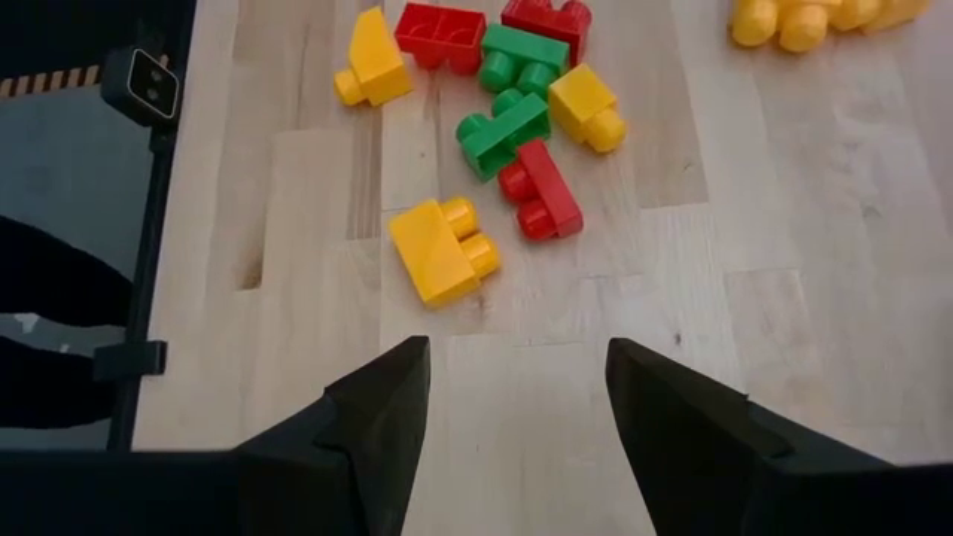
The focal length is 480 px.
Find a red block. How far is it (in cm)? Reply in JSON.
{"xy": [533, 186], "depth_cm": 32.3}
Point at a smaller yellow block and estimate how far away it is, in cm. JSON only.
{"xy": [584, 112], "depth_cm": 32.8}
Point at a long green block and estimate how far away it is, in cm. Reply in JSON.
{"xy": [524, 57], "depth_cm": 34.7}
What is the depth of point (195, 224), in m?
0.38
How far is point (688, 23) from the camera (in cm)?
37.0
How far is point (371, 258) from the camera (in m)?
0.35
